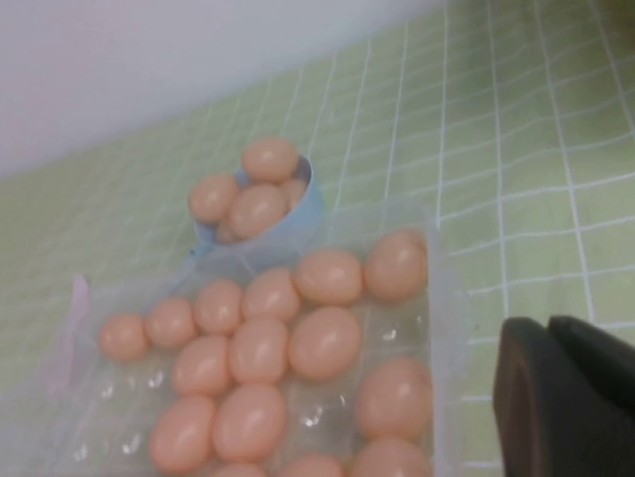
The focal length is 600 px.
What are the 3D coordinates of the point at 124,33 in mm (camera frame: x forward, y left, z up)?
(833, 263, 280)

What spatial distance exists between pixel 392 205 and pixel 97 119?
68.0cm

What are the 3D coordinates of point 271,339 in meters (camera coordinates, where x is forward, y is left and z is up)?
(0.408, 0.031, -0.068)

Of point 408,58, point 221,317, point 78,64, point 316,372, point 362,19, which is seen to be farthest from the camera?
point 78,64

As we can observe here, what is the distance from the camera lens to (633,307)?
1.144ft

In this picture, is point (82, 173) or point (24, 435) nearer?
point (24, 435)

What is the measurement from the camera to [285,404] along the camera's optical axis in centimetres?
38.5

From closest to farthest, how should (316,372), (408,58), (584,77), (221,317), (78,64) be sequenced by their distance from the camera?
(316,372) → (221,317) → (584,77) → (408,58) → (78,64)

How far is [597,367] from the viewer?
93mm

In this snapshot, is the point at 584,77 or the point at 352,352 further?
the point at 584,77

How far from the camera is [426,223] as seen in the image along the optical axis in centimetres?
40.0

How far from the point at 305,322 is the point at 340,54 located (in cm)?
46.5

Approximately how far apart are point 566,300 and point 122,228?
0.519 metres

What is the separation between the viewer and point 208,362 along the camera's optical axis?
42.2 cm

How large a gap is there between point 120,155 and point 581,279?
70.3cm

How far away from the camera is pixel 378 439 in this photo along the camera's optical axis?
12.85 inches

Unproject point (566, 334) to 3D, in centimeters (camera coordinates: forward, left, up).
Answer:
(10.5, -4.3, -1.7)

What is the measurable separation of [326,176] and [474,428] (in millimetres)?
306

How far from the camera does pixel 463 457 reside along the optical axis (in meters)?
0.334

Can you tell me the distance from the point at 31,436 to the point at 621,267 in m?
0.466

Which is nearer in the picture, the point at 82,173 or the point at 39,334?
the point at 39,334

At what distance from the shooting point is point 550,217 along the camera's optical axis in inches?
16.52

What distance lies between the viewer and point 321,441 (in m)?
0.372
